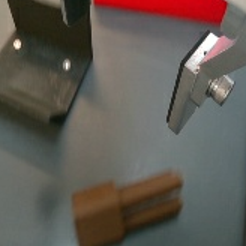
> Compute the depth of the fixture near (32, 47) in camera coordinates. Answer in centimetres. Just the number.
30.8
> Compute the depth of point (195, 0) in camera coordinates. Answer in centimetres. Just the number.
33.1
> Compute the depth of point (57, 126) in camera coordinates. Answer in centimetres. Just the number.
27.1
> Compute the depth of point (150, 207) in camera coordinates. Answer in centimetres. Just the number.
22.4
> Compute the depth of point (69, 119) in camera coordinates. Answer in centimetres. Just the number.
27.5
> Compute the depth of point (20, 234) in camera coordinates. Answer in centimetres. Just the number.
22.3
